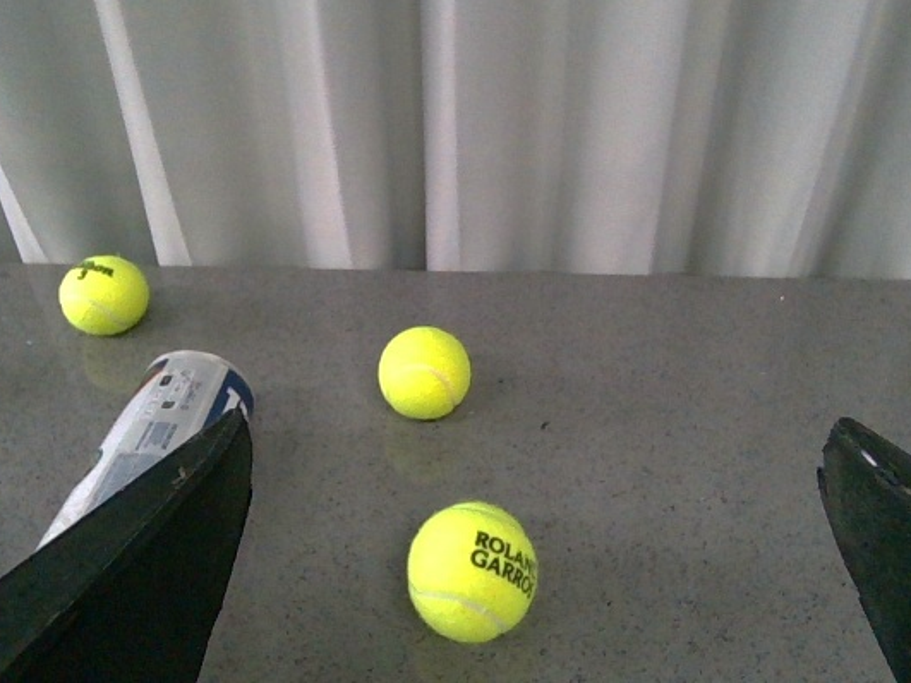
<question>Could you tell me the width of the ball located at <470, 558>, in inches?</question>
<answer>roughly 2.7 inches</answer>
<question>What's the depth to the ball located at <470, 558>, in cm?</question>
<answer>roughly 33.6 centimeters</answer>
